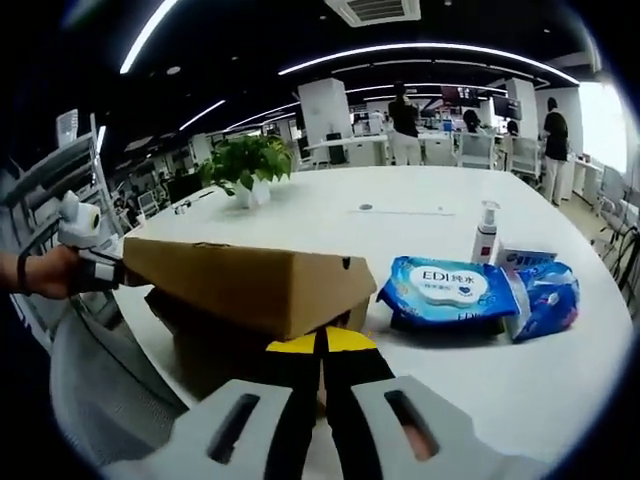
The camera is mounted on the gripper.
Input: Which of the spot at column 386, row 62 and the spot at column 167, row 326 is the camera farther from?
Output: the spot at column 386, row 62
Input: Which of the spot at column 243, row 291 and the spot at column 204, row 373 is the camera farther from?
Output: the spot at column 204, row 373
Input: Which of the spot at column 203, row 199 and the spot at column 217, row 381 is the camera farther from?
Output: the spot at column 203, row 199
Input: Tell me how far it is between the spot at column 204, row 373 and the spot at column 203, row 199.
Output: ~1275 millimeters
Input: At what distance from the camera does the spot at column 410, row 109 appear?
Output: ~2072 millimeters
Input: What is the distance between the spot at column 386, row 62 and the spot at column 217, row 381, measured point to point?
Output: ~5524 millimeters
